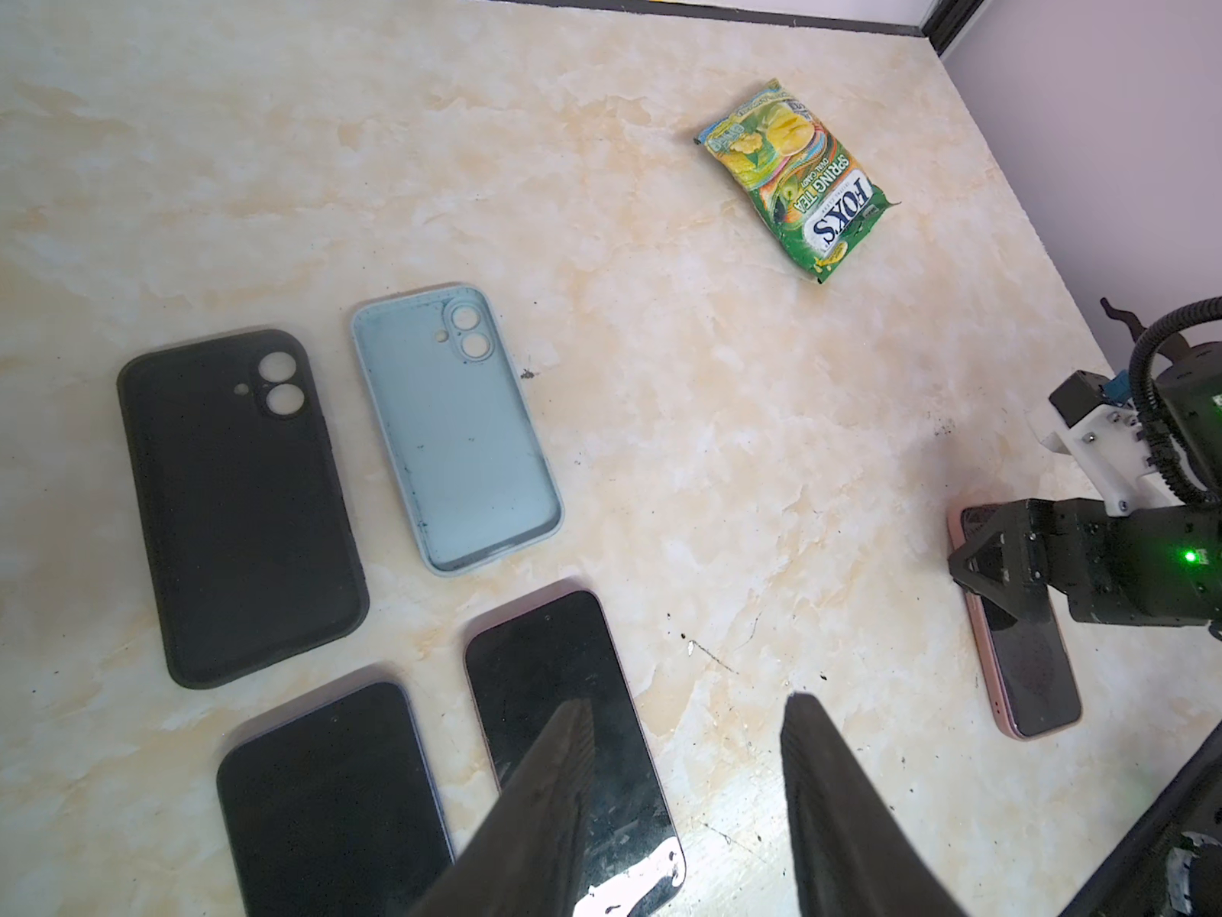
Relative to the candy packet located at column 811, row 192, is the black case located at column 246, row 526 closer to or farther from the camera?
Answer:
closer
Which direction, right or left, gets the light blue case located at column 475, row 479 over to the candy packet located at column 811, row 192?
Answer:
right
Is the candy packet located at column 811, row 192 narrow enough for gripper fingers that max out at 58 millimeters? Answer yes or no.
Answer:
no
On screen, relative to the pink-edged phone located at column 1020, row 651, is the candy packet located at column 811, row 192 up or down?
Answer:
up
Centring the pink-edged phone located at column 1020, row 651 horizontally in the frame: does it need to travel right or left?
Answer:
left
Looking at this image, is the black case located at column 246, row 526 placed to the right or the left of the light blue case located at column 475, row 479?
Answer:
left
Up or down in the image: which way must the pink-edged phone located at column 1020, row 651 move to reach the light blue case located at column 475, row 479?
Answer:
up
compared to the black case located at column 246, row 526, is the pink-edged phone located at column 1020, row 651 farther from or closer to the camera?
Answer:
farther
